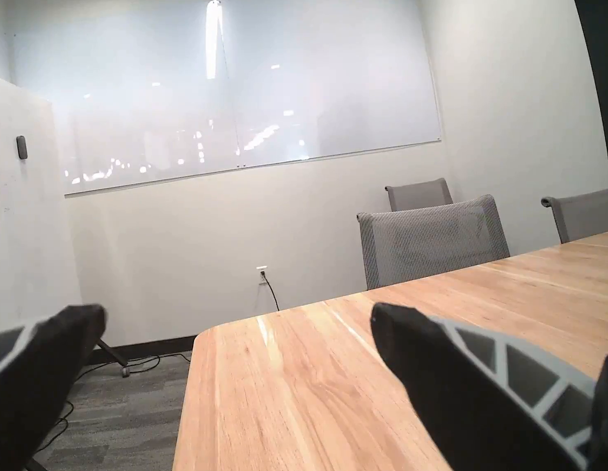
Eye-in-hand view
Point 136,292 is how far from the camera? Round it. Write numbers in words.
Answer:
two hundred sixty-one centimetres
Find the depth of point 502,246. Round it. Write numbers in words.
Answer:
one hundred thirty-one centimetres
What is the distance between the camera and point 58,454? Round it. Write numbers in words.
Answer:
one hundred fifty-nine centimetres
Determine whether point 310,419 is located at a distance greater than 30 centimetres from the camera. Reply YES or NO.
Answer:
YES
How far into the scene is point 195,3, counting from the camera? Round it. Write numbers in words.
Answer:
two hundred fifty-four centimetres
Tell me how far into the scene point 34,74 sits, measured from the camera. Round it. Write numbers in words.
Answer:
two hundred thirty-five centimetres
How far does point 310,109 lie from the point of view of this shot? Round it. Write numbers in words.
Answer:
two hundred seventy-five centimetres
